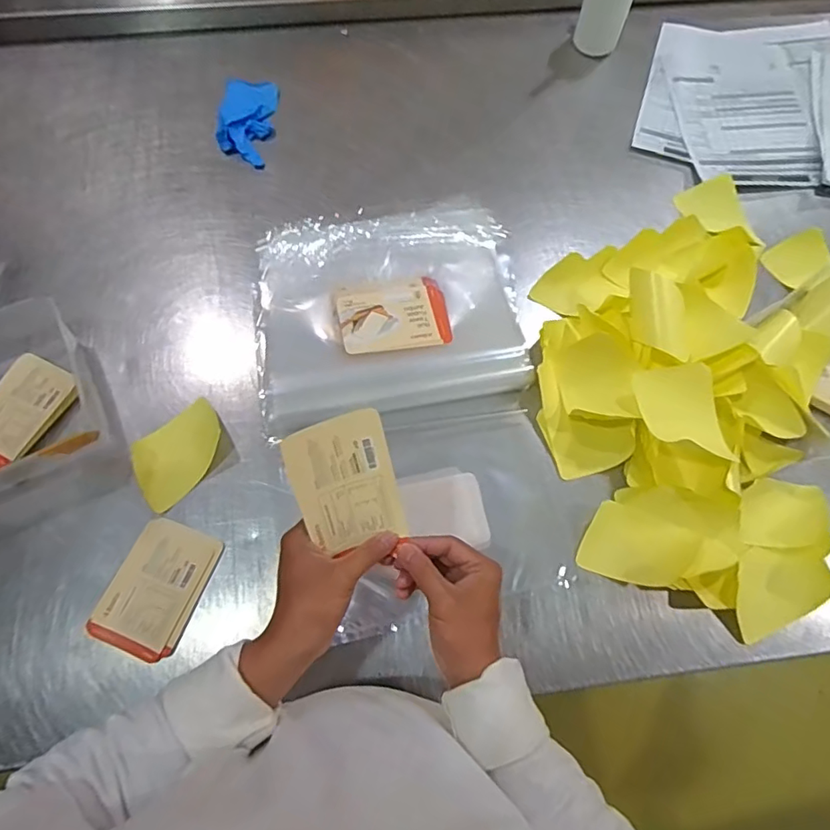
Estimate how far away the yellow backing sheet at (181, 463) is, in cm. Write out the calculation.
Endpoints: (137, 484), (221, 426)
True size ~ 12.1 cm
Apparent size = sqrt((221 - 137)**2 + (484 - 426)**2) = 102 px
Focal length ~ 530 px
Depth = focal length * true size / apparent size = 530 * 12.1 / 102 = 62.9 cm
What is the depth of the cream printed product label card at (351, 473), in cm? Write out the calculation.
Endpoints: (326, 420), (360, 545)
True size ~ 10.7 cm
Apparent size = sqrt((360 - 326)**2 + (545 - 420)**2) = 130 px
Depth = focal length * true size / apparent size = 530 * 10.7 / 130 = 43.6 cm
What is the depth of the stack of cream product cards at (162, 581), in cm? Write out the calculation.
Endpoints: (186, 525), (123, 651)
True size ~ 15.4 cm
Apparent size = sqrt((186 - 123)**2 + (651 - 525)**2) = 141 px
Depth = focal length * true size / apparent size = 530 * 15.4 / 141 = 57.9 cm
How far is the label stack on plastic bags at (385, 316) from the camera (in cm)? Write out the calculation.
Endpoints: (337, 326), (446, 308)
True size ~ 13.9 cm
Apparent size = sqrt((446 - 337)**2 + (326 - 308)**2) = 110 px
Depth = focal length * true size / apparent size = 530 * 13.9 / 110 = 67.0 cm
